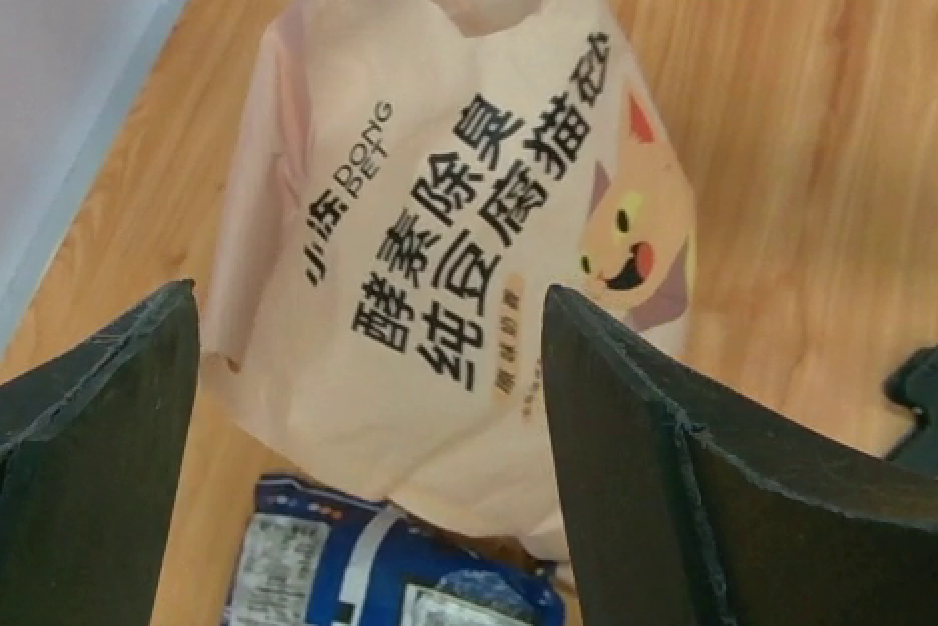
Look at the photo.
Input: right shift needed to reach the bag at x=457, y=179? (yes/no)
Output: yes
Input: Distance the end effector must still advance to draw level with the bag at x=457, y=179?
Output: 4.8 inches
